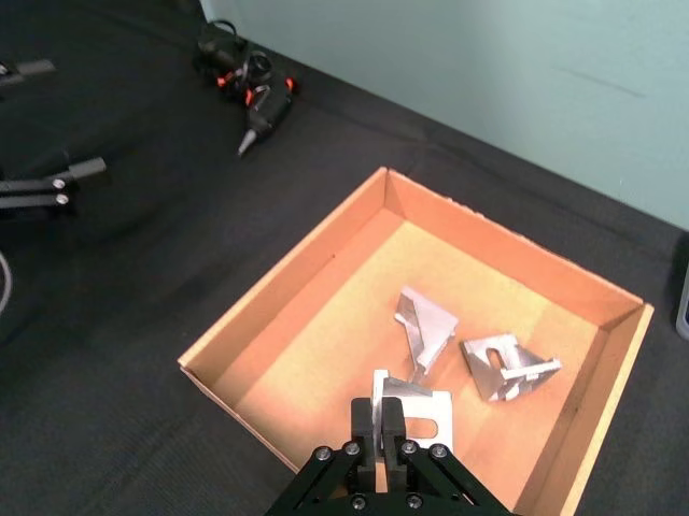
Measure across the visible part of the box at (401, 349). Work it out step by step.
Real span ≈ 20.2 cm
Endpoints: (261, 279), (598, 447)
Span in the image = √((598 - 261)² + (447 - 279)²) = 377 px
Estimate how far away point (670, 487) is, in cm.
23.5
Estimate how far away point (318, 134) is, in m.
0.403
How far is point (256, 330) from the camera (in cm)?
27.8
